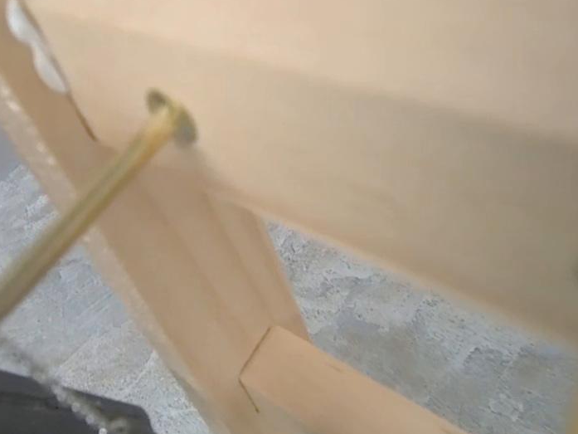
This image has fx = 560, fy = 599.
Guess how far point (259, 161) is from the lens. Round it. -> 2 inches
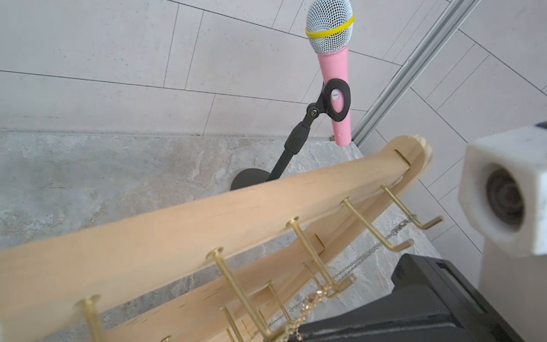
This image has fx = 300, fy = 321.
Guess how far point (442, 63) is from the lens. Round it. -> 27 inches
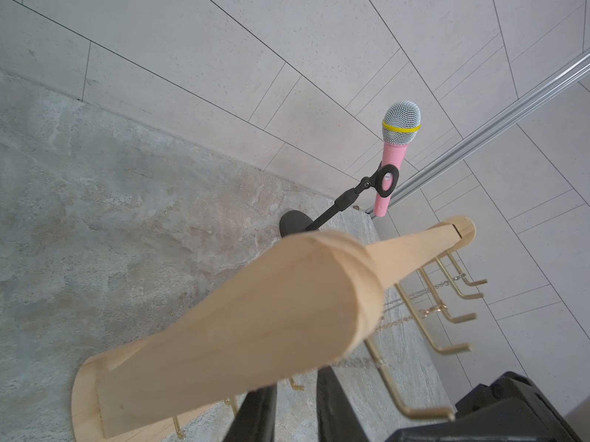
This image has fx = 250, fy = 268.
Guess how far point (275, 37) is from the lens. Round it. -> 15 inches
